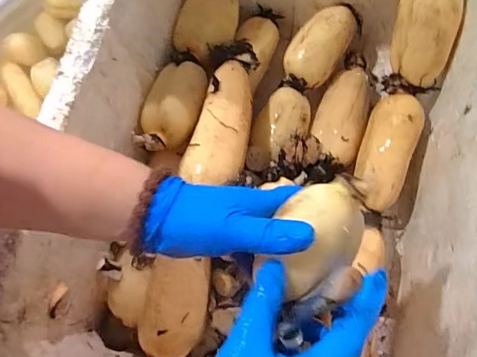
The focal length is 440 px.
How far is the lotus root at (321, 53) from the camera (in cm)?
65.5
